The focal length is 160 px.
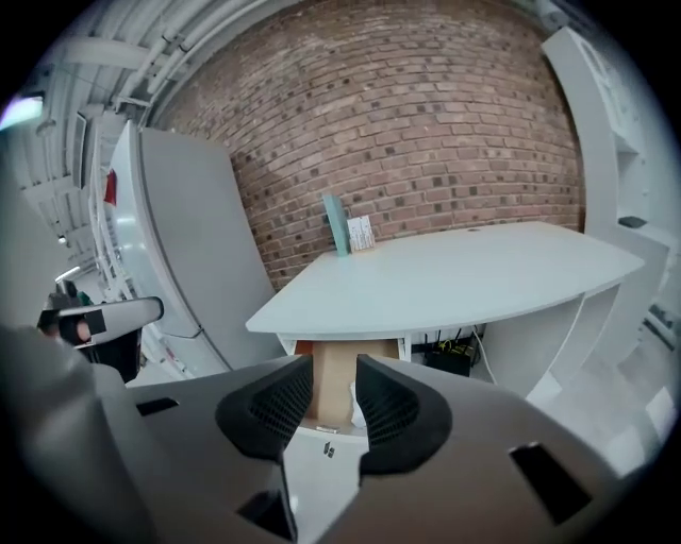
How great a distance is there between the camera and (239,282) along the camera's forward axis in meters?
0.687

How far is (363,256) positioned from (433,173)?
49.9 cm

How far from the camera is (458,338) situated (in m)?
0.753

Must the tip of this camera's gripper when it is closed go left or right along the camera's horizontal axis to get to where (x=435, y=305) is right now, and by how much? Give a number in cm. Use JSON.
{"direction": "right", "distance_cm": 16.9}

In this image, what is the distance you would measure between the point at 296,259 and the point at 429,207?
2.392 feet

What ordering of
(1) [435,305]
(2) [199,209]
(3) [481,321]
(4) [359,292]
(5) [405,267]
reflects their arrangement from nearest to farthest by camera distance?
(3) [481,321], (1) [435,305], (4) [359,292], (5) [405,267], (2) [199,209]

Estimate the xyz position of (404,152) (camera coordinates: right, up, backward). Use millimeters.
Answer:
(285, 533, -569)

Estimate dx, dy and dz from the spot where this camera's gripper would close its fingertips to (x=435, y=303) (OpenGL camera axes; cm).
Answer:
(17.2, 0.4, -14.3)

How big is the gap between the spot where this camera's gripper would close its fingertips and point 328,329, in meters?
0.163

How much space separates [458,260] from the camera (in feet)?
1.193

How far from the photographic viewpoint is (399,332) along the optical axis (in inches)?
8.88

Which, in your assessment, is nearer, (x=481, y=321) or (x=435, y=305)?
(x=481, y=321)

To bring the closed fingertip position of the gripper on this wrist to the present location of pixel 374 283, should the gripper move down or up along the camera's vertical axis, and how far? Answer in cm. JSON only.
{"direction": "up", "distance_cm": 3.4}

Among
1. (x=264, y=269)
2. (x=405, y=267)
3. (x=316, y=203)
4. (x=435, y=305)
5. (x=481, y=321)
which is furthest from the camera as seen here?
(x=264, y=269)

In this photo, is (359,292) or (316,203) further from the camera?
(316,203)

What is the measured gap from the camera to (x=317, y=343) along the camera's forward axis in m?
0.509

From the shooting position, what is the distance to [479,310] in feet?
0.651

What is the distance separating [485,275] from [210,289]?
2.800 ft

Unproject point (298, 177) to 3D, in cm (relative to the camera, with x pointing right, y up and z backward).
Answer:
(-19.9, 47.5, -70.2)

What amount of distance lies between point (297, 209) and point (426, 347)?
1058 millimetres

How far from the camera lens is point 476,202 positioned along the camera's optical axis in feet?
1.889

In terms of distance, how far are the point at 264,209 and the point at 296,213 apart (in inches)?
7.77

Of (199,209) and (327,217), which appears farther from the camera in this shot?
(327,217)

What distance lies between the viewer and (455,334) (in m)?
0.753

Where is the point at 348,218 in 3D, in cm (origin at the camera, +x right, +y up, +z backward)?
(4.4, 27.1, -73.9)

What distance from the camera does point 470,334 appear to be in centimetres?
71.1

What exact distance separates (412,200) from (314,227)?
1.595 ft
